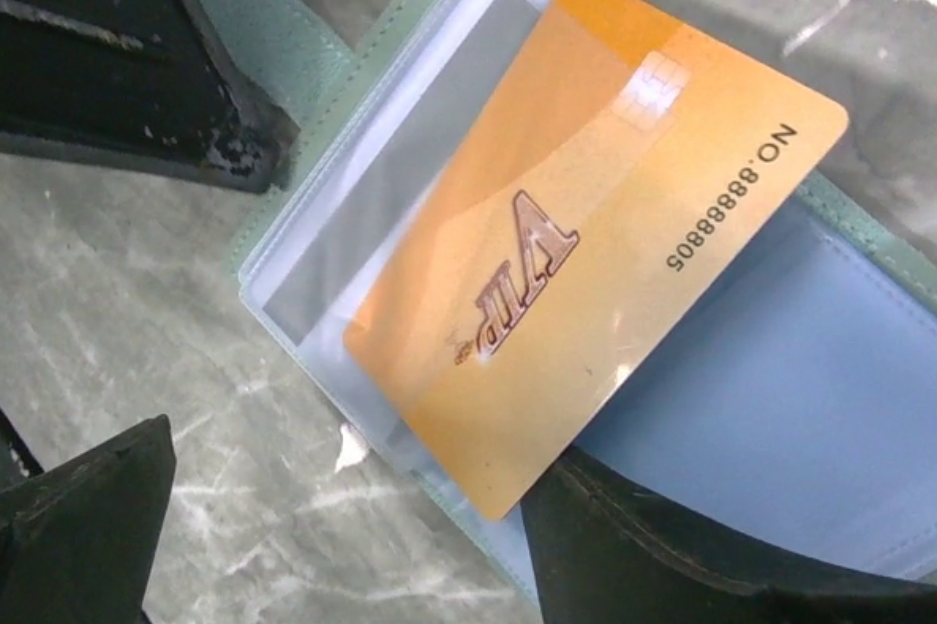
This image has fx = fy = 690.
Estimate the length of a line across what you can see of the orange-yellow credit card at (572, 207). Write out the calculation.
Physical size ≈ 8.5 cm
Endpoints: (397, 407), (718, 42)
Size in the image = √((718 - 397)² + (407 - 42)²) = 486 px
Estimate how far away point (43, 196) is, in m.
0.215
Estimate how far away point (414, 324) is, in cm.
14.1
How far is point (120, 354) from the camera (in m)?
0.213
